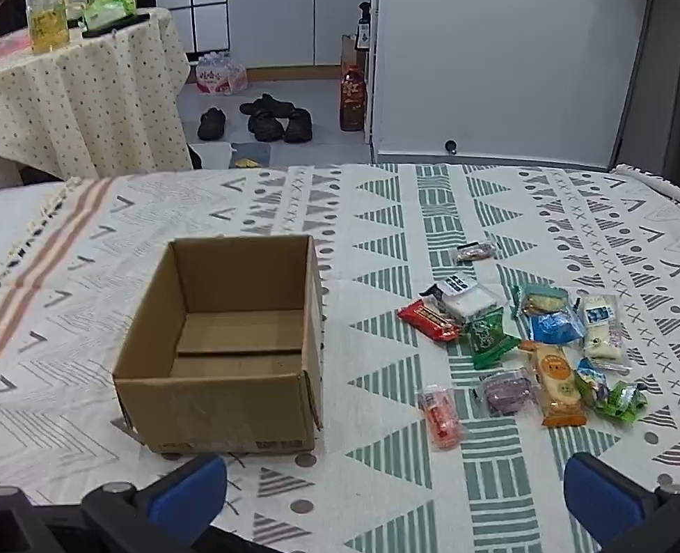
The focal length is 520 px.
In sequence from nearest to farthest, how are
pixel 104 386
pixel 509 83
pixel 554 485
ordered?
pixel 554 485
pixel 104 386
pixel 509 83

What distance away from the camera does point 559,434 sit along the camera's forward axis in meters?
0.413

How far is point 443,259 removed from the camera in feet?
2.114

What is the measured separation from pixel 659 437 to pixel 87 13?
1.183m

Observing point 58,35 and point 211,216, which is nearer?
point 211,216

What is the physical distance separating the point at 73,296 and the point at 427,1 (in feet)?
4.729

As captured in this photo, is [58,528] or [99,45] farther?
[99,45]

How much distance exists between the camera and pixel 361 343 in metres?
0.518

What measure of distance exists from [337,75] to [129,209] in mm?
2191

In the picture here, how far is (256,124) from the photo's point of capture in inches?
81.70

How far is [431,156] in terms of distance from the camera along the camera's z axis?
5.933 feet

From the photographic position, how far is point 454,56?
1629mm

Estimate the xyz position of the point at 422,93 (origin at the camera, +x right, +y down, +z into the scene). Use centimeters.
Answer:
(27.5, -64.3, 172.2)

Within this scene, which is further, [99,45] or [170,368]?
[99,45]

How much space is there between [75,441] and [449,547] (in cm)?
34.2

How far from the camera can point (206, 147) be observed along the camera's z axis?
2.018 meters

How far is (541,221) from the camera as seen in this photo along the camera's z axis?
0.710 metres

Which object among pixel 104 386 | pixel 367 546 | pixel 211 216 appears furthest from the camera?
pixel 211 216

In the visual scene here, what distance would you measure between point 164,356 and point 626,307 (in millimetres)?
519

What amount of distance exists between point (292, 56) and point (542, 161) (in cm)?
156.9

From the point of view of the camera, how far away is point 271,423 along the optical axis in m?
0.376

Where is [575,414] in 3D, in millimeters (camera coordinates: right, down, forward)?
(210, 121, 417)

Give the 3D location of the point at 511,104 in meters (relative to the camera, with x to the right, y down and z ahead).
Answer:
(0.588, -0.623, 1.698)
